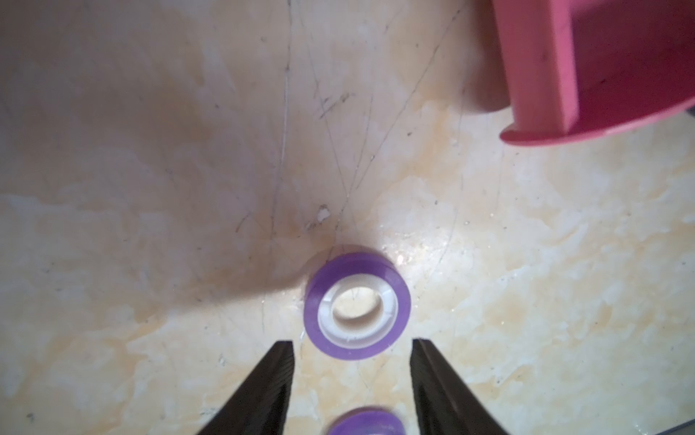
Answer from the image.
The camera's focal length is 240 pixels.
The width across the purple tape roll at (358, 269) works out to 5 cm.
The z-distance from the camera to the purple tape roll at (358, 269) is 12 cm.
